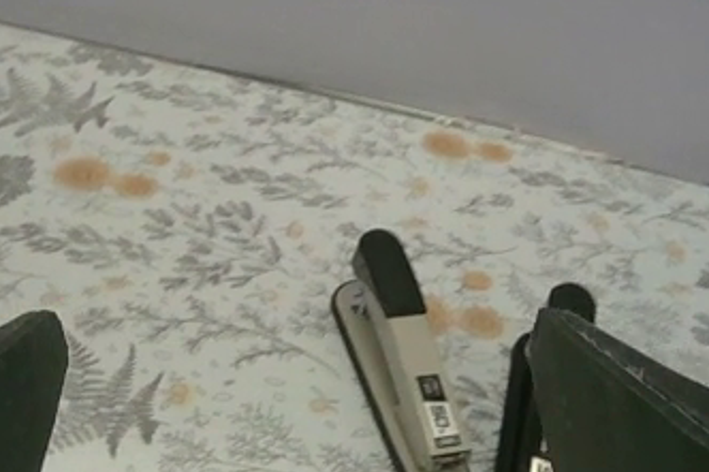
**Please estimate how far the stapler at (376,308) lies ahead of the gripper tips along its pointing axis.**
0.185m

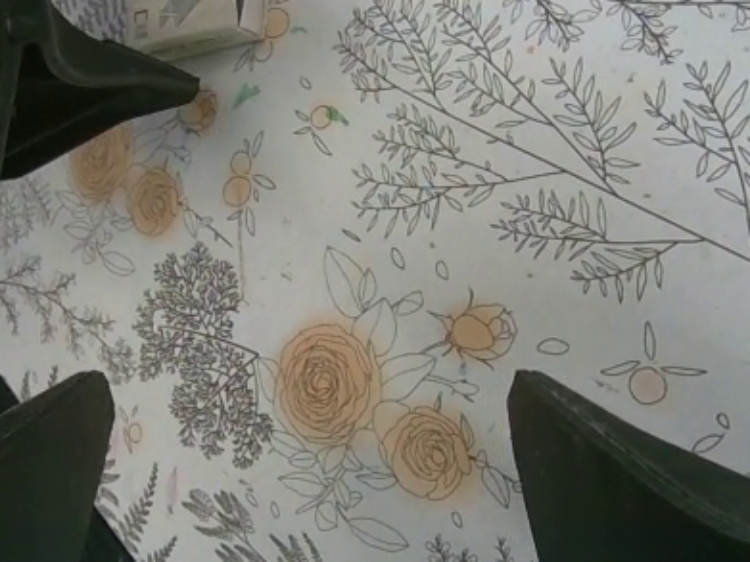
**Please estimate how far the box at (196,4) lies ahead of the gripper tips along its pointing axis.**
0.166m

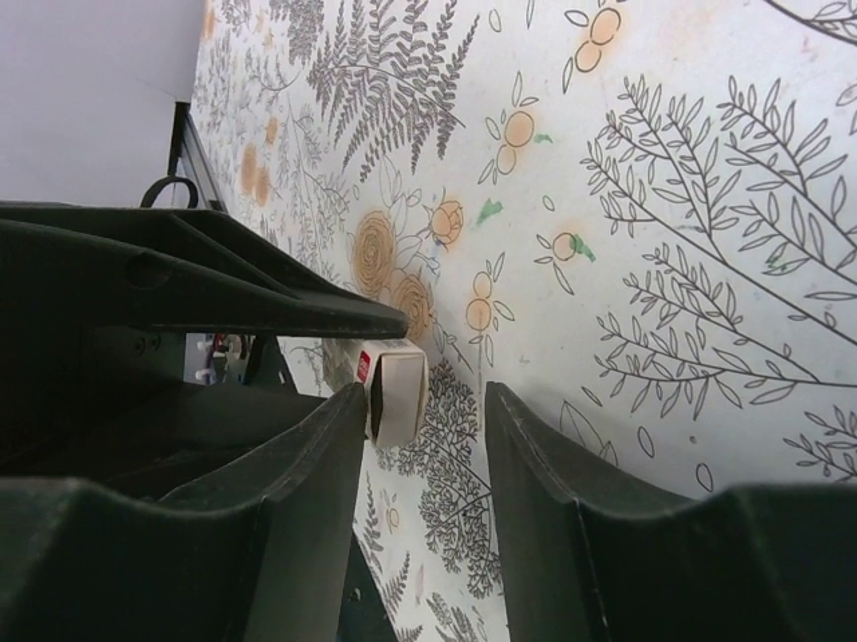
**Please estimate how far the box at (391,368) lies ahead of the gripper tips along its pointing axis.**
0.008m

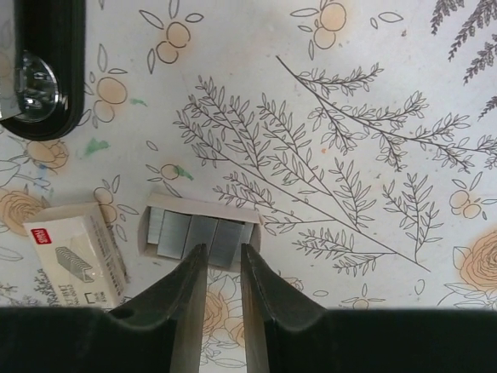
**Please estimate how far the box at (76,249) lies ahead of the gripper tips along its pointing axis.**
0.005m

